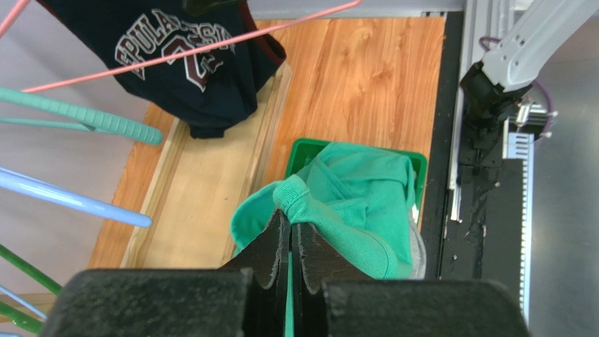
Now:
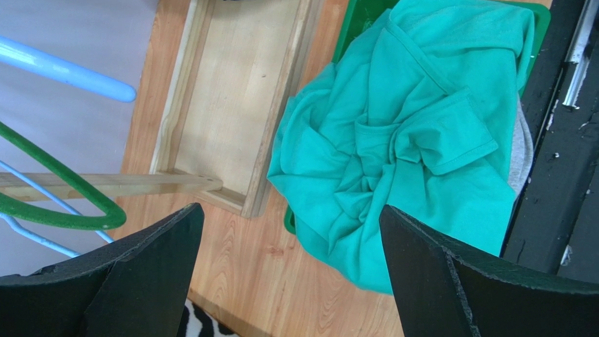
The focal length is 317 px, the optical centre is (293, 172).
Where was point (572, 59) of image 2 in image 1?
[450, 187]
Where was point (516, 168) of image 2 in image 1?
[419, 270]
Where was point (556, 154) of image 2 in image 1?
[454, 256]
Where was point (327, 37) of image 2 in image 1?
[277, 169]
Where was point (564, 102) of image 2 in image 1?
[451, 217]
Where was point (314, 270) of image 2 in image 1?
out of view
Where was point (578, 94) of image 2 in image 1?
[459, 211]
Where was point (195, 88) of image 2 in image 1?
[164, 208]
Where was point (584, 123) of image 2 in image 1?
[467, 232]
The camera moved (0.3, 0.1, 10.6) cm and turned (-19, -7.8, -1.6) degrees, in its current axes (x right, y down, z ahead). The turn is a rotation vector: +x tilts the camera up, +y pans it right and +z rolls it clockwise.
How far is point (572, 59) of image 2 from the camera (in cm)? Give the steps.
In image 1: (450, 187)
Lens distortion: small
Without the rotation = (450, 187) rotated by (19, 7.8, 1.6) degrees = (517, 82)
Parallax in x = 517 − 572 = -55 px
Pixels from centre = 517 − 293 = 224 px
Depth = (focal length × move right − pixels from centre × move ahead) / parallax = (317 × 0.3 − 224 × 10.6) / (-55) = (95.1 − 2374.4) / (-55) = -2279.3 / (-55) = 41.4 cm
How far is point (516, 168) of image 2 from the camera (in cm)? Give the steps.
In image 1: (419, 270)
Lens distortion: small
Without the rotation = (419, 270) rotated by (19, 7.8, 1.6) degrees = (463, 169)
Parallax in x = 463 − 516 = -53 px
Pixels from centre = 463 − 293 = 170 px
Depth = (focal length × move right − pixels from centre × move ahead) / parallax = (317 × 0.3 − 170 × 10.6) / (-53) = (95.1 − 1802) / (-53) = -1706.9 / (-53) = 32.2 cm
